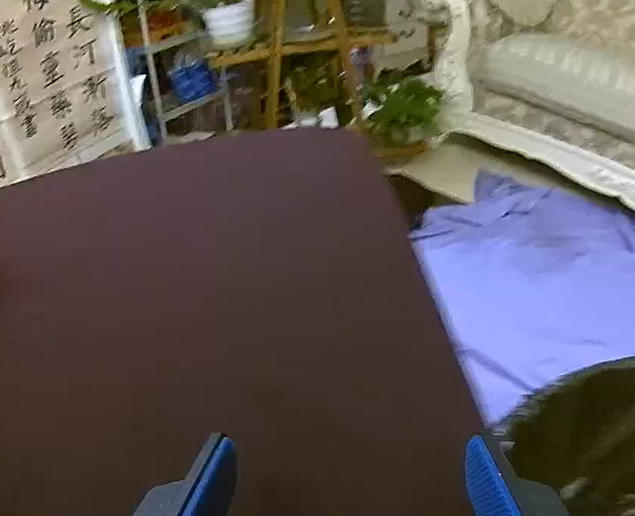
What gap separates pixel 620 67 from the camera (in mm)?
1126

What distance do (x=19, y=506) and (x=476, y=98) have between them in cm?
163.1

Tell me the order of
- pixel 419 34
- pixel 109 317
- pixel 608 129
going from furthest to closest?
1. pixel 419 34
2. pixel 608 129
3. pixel 109 317

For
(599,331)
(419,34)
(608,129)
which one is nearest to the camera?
(599,331)

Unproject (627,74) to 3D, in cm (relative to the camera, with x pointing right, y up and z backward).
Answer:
(88.7, 58.2, -110.4)

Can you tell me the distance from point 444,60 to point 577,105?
1.607ft

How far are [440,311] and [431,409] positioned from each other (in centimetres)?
4.7

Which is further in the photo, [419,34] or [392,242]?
[419,34]

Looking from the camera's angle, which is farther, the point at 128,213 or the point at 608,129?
the point at 608,129

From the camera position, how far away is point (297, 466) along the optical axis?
134 mm

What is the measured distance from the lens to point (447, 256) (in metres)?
1.176

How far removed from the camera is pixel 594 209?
4.304 ft

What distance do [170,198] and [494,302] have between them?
0.912 metres

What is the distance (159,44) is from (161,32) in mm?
52

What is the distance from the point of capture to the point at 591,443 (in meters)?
0.247

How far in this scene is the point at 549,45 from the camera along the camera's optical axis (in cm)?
126.3

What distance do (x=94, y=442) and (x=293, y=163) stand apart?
0.208 metres

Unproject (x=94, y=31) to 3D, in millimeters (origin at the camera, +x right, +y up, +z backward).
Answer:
(-554, 578, -987)

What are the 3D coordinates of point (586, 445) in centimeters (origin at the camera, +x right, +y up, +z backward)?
(17.0, -11.4, -24.7)

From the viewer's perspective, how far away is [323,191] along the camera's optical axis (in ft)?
0.873

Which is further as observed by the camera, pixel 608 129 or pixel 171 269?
pixel 608 129

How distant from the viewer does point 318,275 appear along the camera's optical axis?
0.675 ft

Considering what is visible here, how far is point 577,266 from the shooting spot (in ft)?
3.647
